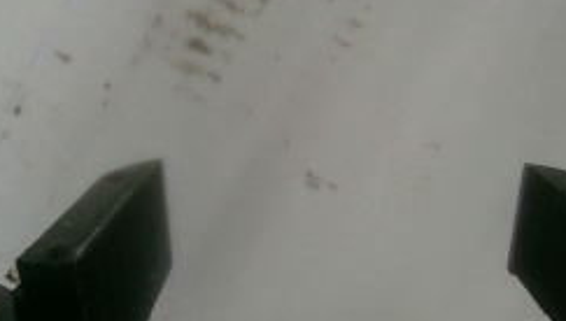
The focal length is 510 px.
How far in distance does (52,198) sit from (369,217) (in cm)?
14.5

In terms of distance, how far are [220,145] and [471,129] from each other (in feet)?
0.387

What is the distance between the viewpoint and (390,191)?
0.775 feet

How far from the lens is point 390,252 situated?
0.777 feet

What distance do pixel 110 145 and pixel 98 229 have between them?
0.164 metres

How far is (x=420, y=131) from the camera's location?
0.236 metres

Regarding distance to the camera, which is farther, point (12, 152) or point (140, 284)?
point (12, 152)

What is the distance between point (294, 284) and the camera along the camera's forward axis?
235mm

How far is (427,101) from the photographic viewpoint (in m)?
0.236

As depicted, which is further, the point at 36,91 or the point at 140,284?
the point at 36,91

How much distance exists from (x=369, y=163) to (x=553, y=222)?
14.7 centimetres

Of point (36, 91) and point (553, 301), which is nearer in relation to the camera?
point (553, 301)

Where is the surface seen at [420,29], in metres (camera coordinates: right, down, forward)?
(0.064, -0.061, 0.236)

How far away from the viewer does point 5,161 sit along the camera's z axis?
229 mm

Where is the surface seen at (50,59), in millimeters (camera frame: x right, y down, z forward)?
(-104, -45, 229)

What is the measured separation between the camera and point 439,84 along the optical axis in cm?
23.6

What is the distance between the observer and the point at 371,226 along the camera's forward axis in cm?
23.6

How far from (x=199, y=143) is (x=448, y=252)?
0.128 meters

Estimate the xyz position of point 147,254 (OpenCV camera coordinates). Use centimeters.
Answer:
(-2.5, 1.7, 9.3)

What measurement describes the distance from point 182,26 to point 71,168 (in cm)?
8.2

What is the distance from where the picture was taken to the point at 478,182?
0.238 meters
